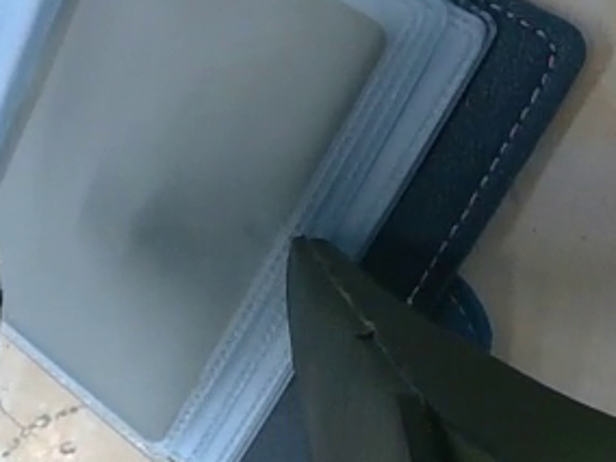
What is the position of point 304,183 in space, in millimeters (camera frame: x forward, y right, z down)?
(154, -1, -8)

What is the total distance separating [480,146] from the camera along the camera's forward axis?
144 millimetres

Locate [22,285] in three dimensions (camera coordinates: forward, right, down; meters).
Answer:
(0.181, -0.056, 0.011)

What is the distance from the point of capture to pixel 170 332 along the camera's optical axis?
171mm

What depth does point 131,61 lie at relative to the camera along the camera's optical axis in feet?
0.529

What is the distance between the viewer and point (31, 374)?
0.194 m

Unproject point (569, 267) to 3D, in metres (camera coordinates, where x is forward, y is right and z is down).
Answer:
(0.147, 0.038, 0.005)

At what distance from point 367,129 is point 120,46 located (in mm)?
47

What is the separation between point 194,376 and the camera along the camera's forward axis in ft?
0.564

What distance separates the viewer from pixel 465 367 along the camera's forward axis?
0.097 meters

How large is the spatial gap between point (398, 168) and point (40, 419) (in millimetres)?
98

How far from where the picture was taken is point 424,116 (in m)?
0.145

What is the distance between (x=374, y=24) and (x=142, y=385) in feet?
0.263

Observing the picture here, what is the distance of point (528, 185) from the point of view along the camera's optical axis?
0.147 metres

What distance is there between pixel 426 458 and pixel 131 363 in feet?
0.345

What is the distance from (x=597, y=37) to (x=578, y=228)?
2.8cm

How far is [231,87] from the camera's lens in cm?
15.5
